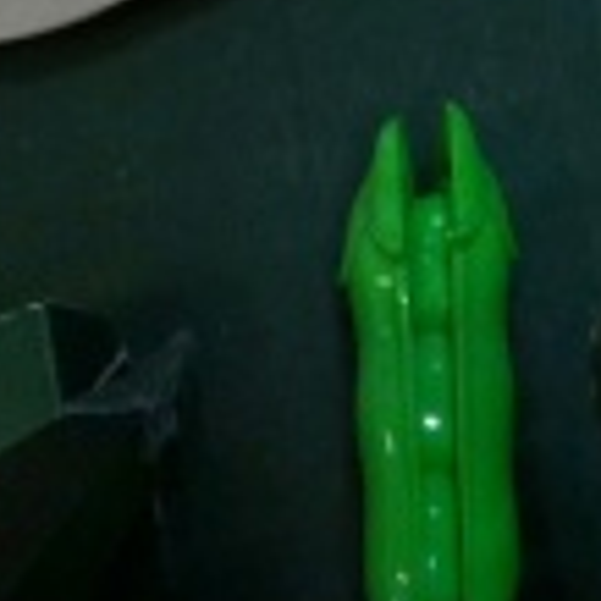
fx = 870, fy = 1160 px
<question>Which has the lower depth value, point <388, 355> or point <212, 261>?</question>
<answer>point <388, 355></answer>
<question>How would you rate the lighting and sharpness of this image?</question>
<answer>Dim and rather blurry.</answer>
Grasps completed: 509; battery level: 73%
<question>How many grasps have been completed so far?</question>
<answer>509 grasps have been completed.</answer>
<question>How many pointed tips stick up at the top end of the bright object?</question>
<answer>There are two pointed tips.</answer>
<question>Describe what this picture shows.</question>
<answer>A shiny green plastic-looking pea pod, open down the middle with round peas inside, lies on a dark surface, with a dark angular object at the lower left and a pale curved edge in the top left corner.</answer>
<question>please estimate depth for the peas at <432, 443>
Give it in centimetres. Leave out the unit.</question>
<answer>17.1</answer>
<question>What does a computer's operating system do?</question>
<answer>It manages the computer's hardware and lets other programs run on it.</answer>
